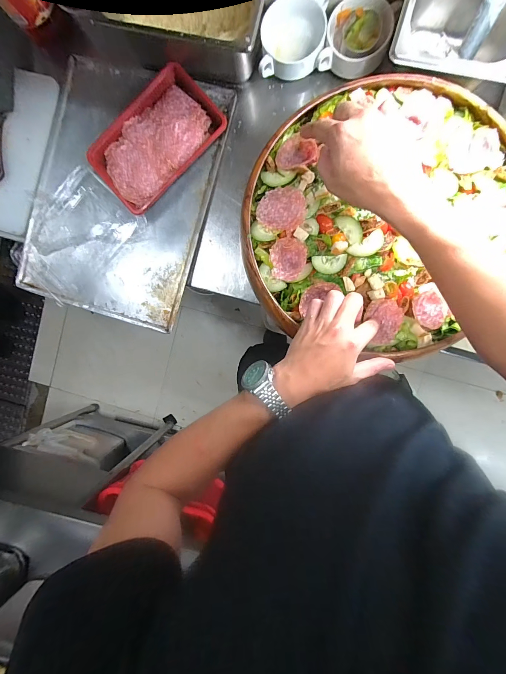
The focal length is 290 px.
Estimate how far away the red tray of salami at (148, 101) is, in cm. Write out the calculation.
Endpoints: (203, 90), (107, 187)
Actual size ≈ 24.4 cm
Apparent size = √((203 - 107)² + (187 - 90)²) = 136 px
Distance from the camera = focal length · actual size / apparent size = 290 · 24.4 / 136 = 52.0 cm
